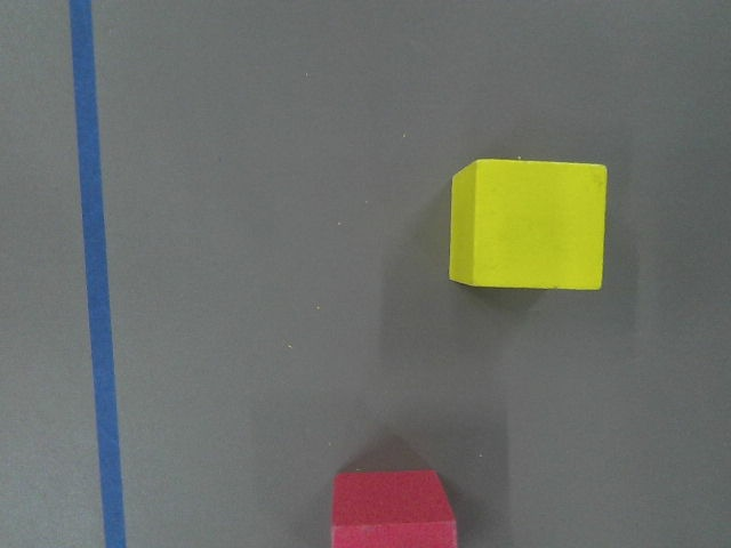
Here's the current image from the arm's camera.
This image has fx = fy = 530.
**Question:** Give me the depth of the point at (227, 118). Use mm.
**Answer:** 248

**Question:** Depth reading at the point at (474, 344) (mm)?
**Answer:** 257

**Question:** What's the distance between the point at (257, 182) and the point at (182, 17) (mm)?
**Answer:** 83

